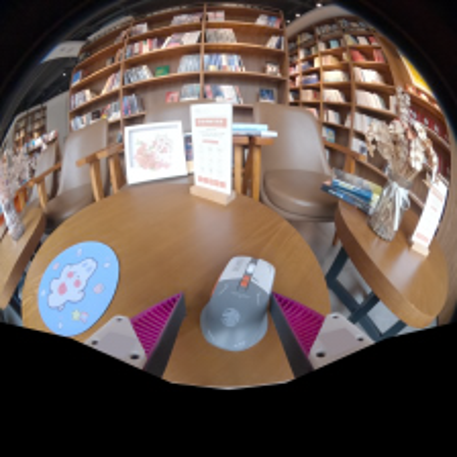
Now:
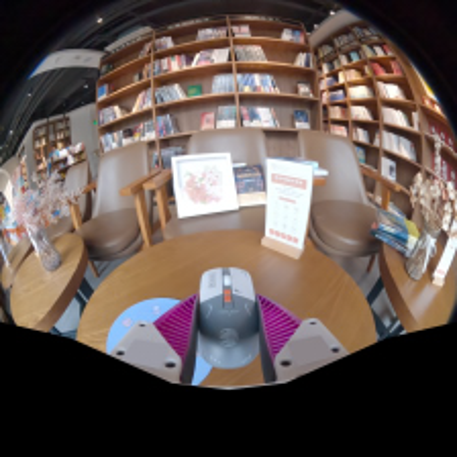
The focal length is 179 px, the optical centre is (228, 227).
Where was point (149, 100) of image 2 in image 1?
[118, 82]
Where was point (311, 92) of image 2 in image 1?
[279, 72]
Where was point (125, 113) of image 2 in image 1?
[95, 96]
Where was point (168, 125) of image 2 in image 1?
[133, 104]
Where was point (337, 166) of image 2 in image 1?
[296, 136]
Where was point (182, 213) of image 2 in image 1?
[131, 179]
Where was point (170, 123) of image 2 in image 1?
[135, 102]
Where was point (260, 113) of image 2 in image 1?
[223, 90]
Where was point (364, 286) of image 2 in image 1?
[328, 259]
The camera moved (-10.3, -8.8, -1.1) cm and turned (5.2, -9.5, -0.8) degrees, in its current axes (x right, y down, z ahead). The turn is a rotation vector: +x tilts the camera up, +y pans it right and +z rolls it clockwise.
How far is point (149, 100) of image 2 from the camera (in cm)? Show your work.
In image 1: (118, 82)
Lens distortion: too large to triangulate
Estimated depth ~ 140.5 cm
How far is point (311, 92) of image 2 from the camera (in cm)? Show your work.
In image 1: (279, 72)
Lens distortion: too large to triangulate
Estimated depth ~ 131.8 cm
